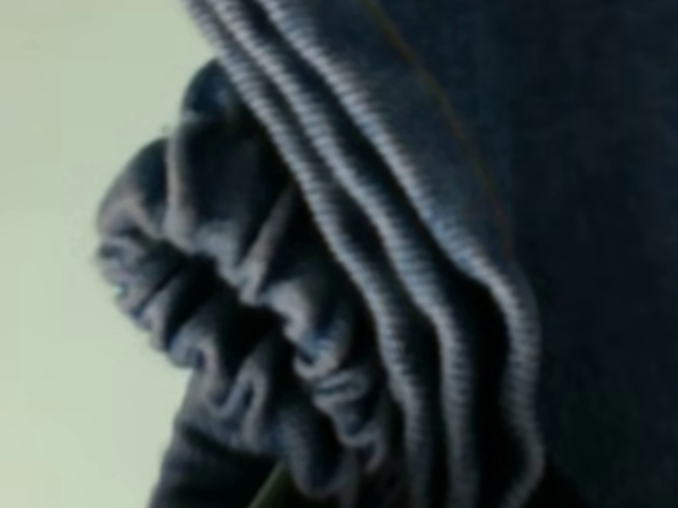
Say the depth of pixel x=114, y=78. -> 236 mm.
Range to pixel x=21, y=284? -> 271 mm.
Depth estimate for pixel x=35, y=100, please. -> 250 mm.
